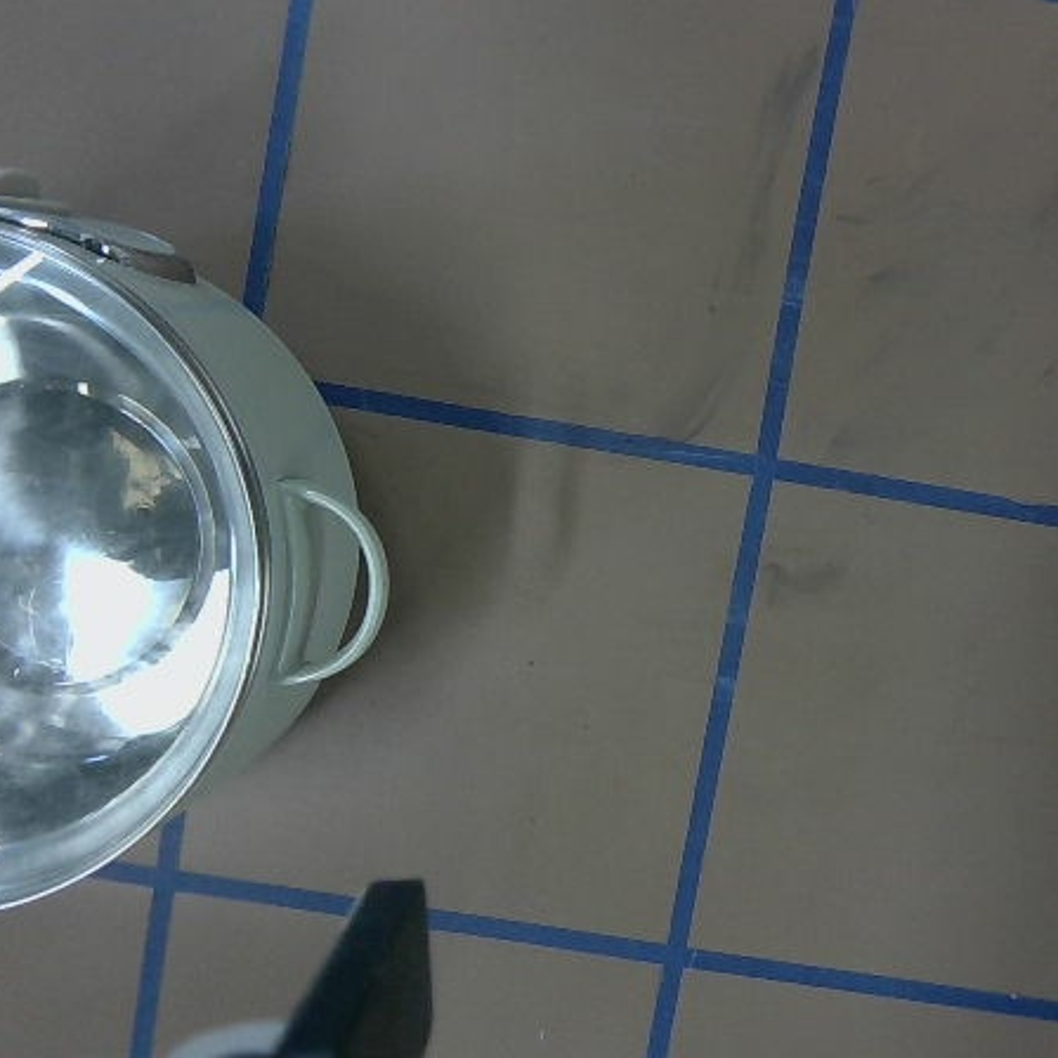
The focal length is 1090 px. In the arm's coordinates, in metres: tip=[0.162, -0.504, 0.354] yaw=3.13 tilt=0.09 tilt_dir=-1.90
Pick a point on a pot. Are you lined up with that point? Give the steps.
Pot: pixel (301, 636)
Spot straight below the gripper: (679, 610)
Offset right in the picture ≈ -0.141 m
Offset up in the picture ≈ 0.006 m (measured in the arm's xy plane; from this camera angle, the point appears below the landing spot)
Picture right, in the arm's axes = (cos(yaw), sin(yaw)) = (cos(3.13), sin(3.13)) = (-1.000, 0.012)
Picture up, in the arm's axes = (-sin(yaw), cos(yaw)) = (-0.012, -1.000)
Move = offset right × picture right + offset up × picture up = -0.141 × (-1.000, 0.012) + 0.006 × (-0.012, -1.000) = (0.141, -0.008) m
Target = tip + move = (0.162, -0.504) + (0.141, -0.008) = (0.303, -0.512) m
Length of the move = √(0.141² + (-0.008)²) = 0.141 m
Lined up (within 0.02 m)? 0.141 ≥ 0.02, so no
